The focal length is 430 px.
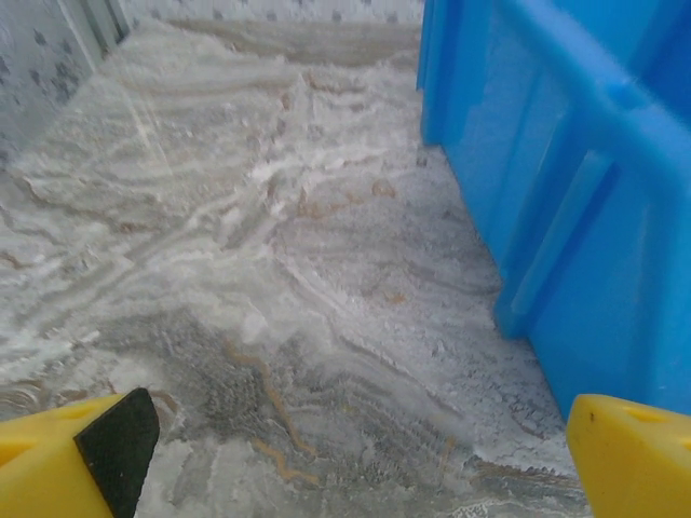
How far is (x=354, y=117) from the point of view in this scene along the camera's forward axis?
11.43 inches

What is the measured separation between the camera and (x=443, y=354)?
0.181 meters

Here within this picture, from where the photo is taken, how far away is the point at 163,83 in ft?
1.067

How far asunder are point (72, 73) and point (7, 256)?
0.838ft

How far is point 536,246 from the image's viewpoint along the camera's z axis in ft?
0.515

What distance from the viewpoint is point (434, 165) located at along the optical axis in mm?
257

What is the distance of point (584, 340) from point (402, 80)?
0.247m

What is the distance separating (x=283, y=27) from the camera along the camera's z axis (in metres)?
0.381

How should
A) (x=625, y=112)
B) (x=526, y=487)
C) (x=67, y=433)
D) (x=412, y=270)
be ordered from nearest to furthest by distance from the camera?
(x=67, y=433) → (x=625, y=112) → (x=526, y=487) → (x=412, y=270)

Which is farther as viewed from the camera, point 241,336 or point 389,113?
point 389,113

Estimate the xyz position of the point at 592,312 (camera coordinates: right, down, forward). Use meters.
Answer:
(0.075, 0.016, 0.131)

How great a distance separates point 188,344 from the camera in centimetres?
18.6

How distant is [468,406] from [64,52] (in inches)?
17.73

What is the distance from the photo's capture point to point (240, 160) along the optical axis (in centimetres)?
26.4

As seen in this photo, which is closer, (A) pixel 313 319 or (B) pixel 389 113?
(A) pixel 313 319

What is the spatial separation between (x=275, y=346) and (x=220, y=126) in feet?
0.570

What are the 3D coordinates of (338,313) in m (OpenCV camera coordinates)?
(-0.006, 0.025, 0.194)
